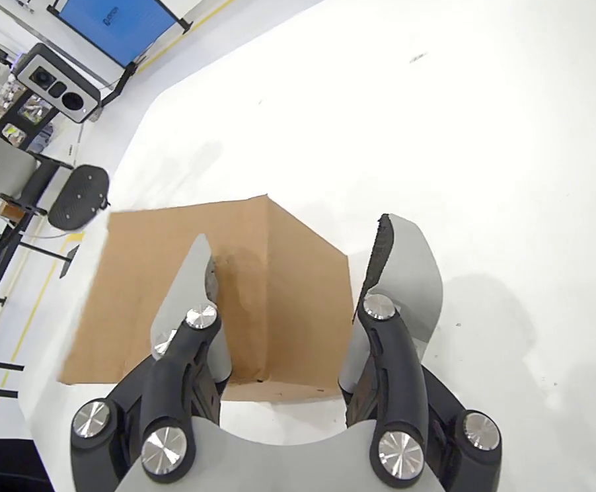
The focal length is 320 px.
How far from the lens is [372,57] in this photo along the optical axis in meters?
0.265

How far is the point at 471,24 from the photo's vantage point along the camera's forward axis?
0.698 ft

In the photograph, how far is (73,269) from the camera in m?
0.534

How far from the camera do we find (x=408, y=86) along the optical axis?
0.229 m

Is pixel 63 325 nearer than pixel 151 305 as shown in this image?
No

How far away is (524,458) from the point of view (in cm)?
12.1

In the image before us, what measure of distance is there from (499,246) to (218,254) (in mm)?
135

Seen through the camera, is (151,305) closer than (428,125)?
Yes

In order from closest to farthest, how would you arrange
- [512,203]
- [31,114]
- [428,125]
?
[512,203]
[428,125]
[31,114]

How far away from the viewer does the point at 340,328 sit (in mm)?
165

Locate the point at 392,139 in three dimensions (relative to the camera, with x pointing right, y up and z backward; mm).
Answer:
(65, 75, -221)

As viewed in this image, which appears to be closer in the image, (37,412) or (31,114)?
(31,114)

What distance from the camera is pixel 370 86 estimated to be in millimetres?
254

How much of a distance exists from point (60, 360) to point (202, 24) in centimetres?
320.3

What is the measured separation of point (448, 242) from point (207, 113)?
14.88 inches

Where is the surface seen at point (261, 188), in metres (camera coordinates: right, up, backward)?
(-0.037, 0.054, -0.297)

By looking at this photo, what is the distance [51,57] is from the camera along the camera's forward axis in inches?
10.29

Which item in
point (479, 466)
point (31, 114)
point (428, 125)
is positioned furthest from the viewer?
point (31, 114)

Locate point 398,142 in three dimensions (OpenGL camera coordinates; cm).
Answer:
(6.8, 7.2, -21.7)

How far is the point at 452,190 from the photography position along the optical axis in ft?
0.593

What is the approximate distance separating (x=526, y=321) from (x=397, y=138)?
140 mm

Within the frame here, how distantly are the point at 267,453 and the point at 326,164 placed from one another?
221mm

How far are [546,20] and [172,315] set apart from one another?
0.262m
